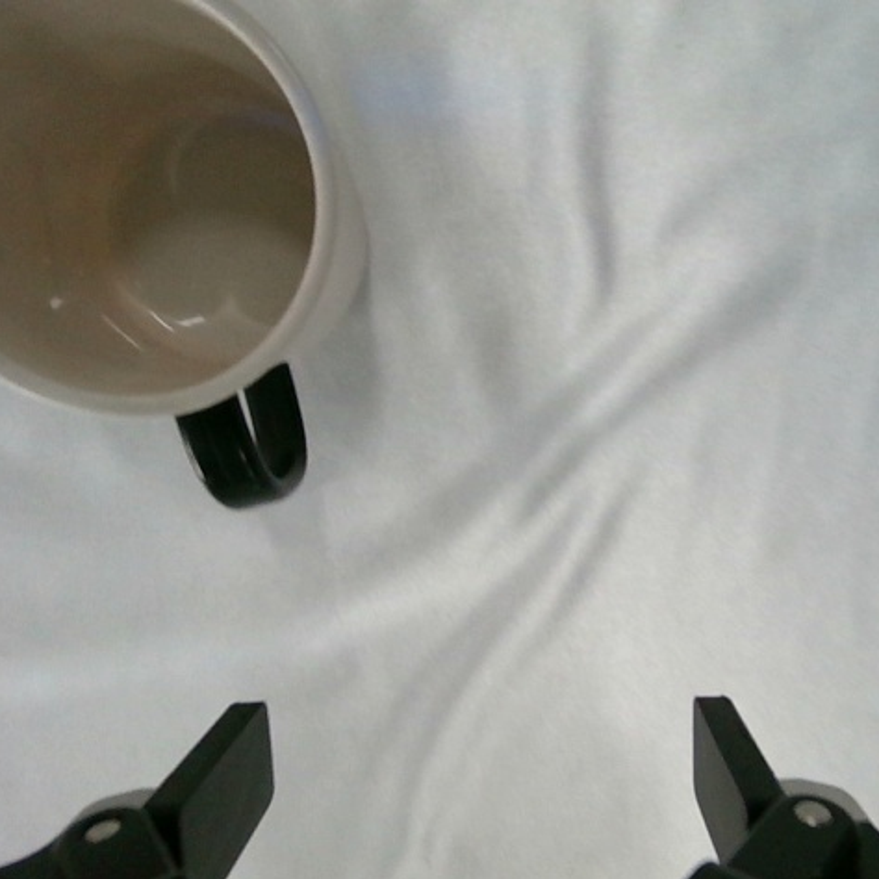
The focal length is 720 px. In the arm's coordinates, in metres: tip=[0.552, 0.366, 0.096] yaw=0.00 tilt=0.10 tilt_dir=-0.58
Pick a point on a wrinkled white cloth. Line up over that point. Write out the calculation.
Wrinkled white cloth: at (714, 390)
Spot straight below the gripper: (475, 568)
Gap right in the image ~ 0.087 m
Gap up in the image ~ 0.062 m
Image right, in the arm's axes = (cos(yaw), sin(yaw)) = (cos(0.00), sin(0.00)) = (1.000, 0.000)
Image up, in the arm's axes = (-sin(yaw), cos(yaw)) = (0.000, 1.000)
Move = gap right * image right + gap up * image up = 0.087 * (1.000, 0.000) + 0.062 * (0.000, 1.000) = (0.087, 0.062) m
New position = tip + move = (0.552, 0.366) + (0.087, 0.062) = (0.639, 0.428) m
Distance to move = sqrt(0.087**2 + 0.062**2) = 0.107 m
Already lined up (within 0.02 m)? 0.107 >= 0.02, so no
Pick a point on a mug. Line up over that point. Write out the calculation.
Mug: at (149, 230)
Spot straight below the gripper: (475, 568)
Gap right in the image ~ -0.101 m
Gap up in the image ~ 0.117 m
Image right, in the arm's axes = (cos(yaw), sin(yaw)) = (cos(0.00), sin(0.00)) = (1.000, 0.000)
Image up, in the arm's axes = (-sin(yaw), cos(yaw)) = (0.000, 1.000)
Move = gap right * image right + gap up * image up = -0.101 * (1.000, 0.000) + 0.117 * (0.000, 1.000) = (-0.101, 0.117) m
New position = tip + move = (0.552, 0.366) + (-0.101, 0.117) = (0.451, 0.483) m
Distance to move = sqrt((-0.101)**2 + 0.117**2) = 0.155 m
Already lined up (within 0.02 m)? 0.155 >= 0.02, so no
